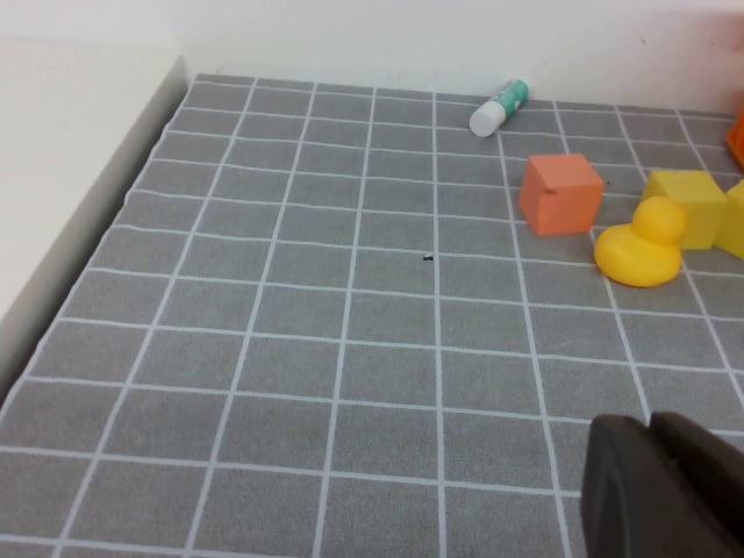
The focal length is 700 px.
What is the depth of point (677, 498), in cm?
8.4
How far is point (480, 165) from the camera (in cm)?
50.8
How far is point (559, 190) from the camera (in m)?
0.42
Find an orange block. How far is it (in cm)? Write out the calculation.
Position in the image: (562, 186)
Edge pixels: (519, 196), (602, 192)
Span in the image = sqrt((602 - 519)**2 + (196 - 192)**2) = 83 px
Physical span ~ 5.2 cm
Depth = focal length * physical span / span in the image = 700 * 5.2 / 83 = 43.9 cm
